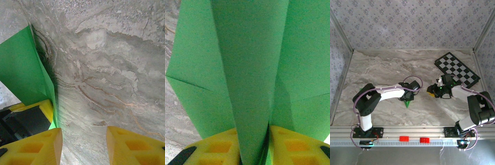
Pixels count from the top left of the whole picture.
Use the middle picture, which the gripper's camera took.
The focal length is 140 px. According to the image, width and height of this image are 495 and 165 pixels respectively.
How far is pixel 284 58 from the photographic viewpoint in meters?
0.078

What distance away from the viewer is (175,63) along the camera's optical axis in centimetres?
8.5

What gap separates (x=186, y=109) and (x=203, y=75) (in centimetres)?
2.8

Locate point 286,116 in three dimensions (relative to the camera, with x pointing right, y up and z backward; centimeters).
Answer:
(2.5, -2.1, -8.4)

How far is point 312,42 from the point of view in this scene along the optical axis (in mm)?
75

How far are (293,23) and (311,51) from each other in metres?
0.019

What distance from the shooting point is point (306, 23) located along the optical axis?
0.073 meters

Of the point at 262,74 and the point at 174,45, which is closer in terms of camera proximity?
the point at 262,74

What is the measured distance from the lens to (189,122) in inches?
3.76

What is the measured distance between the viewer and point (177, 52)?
0.084m

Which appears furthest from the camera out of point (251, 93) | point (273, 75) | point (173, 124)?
point (173, 124)

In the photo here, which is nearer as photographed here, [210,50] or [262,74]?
[262,74]

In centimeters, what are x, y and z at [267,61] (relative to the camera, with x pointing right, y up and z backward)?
(0.9, 1.0, -6.2)

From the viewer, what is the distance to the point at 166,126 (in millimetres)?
98

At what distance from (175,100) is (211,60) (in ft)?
0.130

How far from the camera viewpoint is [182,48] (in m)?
0.083

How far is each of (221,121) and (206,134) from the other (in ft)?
0.054
